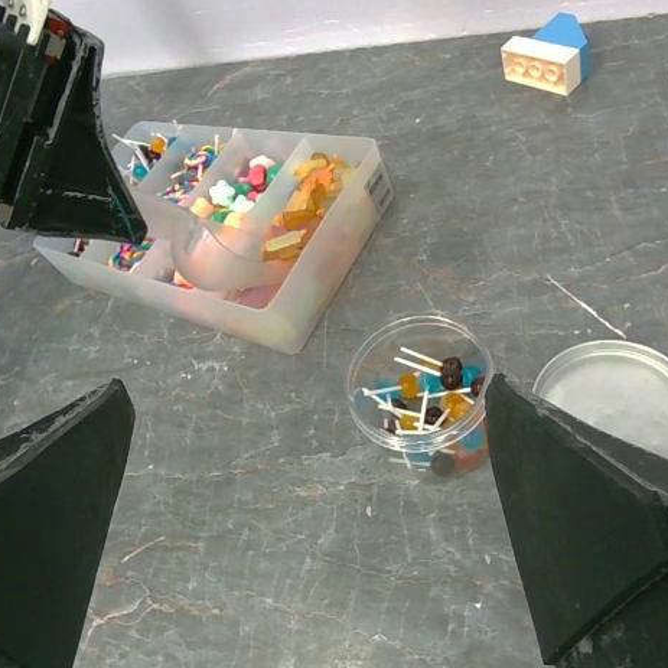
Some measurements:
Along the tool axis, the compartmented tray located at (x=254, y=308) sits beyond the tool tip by 21.8 cm.
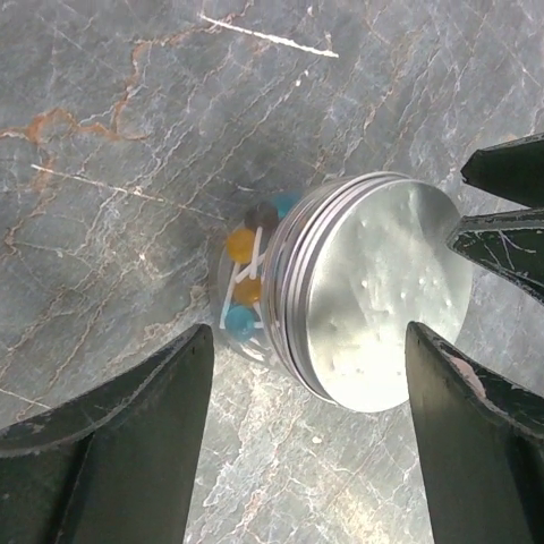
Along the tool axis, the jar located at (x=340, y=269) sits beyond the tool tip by 1.5 cm.
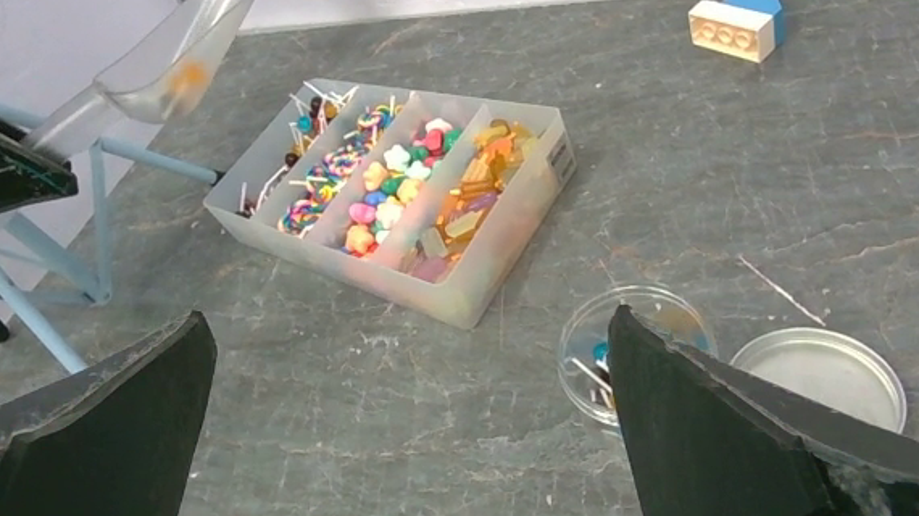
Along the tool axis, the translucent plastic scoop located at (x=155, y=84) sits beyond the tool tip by 25.0 cm.
